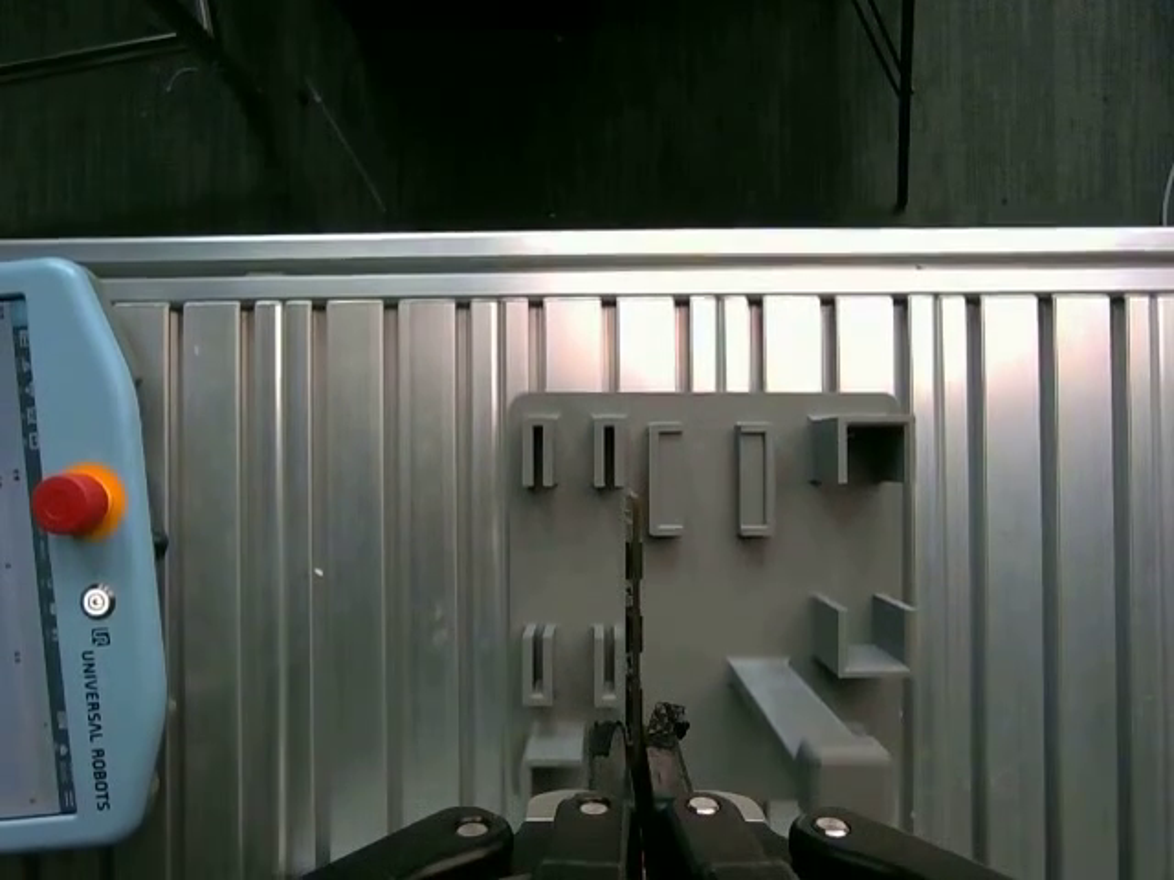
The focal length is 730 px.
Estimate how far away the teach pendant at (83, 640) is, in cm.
36.1
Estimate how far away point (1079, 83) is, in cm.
121.1
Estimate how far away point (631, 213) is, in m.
1.192
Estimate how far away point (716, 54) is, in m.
1.198
